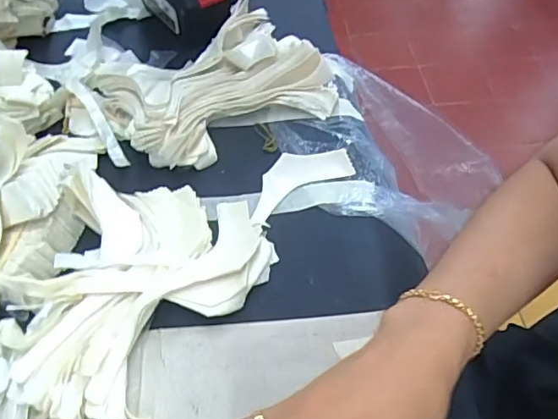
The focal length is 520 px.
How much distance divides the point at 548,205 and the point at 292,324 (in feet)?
0.643

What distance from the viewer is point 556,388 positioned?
39.5cm

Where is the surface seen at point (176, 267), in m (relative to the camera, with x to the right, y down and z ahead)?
(-0.072, 0.041, 0.364)

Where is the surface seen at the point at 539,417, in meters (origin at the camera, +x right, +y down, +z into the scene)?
(0.193, 0.154, 0.384)

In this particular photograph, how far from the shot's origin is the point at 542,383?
0.402m

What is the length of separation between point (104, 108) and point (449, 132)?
1.190ft

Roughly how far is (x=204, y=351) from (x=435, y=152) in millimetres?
372

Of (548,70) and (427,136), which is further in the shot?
(548,70)

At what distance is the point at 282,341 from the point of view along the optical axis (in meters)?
0.354

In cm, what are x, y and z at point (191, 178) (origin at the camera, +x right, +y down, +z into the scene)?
(-7.4, -2.6, 43.9)

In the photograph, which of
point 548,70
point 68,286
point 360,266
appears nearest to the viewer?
point 68,286

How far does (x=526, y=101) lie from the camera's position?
1.709m

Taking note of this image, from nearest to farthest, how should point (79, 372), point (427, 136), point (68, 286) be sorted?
point (79, 372) < point (68, 286) < point (427, 136)

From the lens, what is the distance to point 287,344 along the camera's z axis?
0.352 m

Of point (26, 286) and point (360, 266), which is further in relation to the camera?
point (360, 266)

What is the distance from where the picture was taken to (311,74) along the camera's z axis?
0.486 m

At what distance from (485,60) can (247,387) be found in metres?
1.702

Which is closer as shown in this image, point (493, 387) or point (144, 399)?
point (144, 399)

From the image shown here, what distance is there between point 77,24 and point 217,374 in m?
0.441

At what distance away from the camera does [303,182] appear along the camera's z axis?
1.451 ft

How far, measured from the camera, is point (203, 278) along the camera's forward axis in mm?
365

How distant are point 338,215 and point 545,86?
1.615m

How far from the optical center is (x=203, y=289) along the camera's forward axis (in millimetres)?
360
